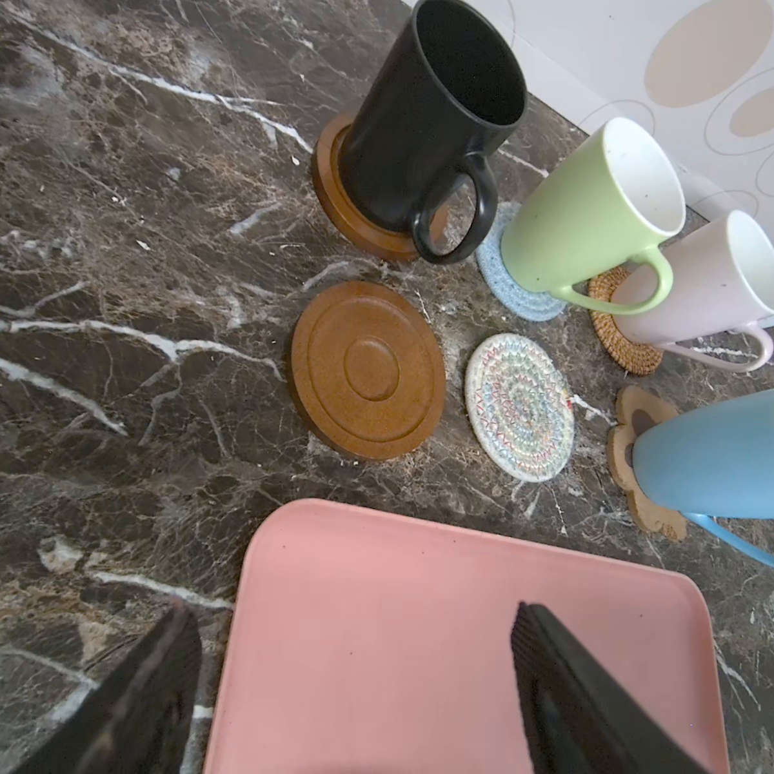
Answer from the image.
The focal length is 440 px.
In the camera image, with column numbers increasing leftward, does the black mug have a smaller or larger column number than the gripper? Smaller.
If a crop mistakenly cut the part of the brown paw coaster located at <642, 409> out of the photo, which half was removed, right or left? Right.
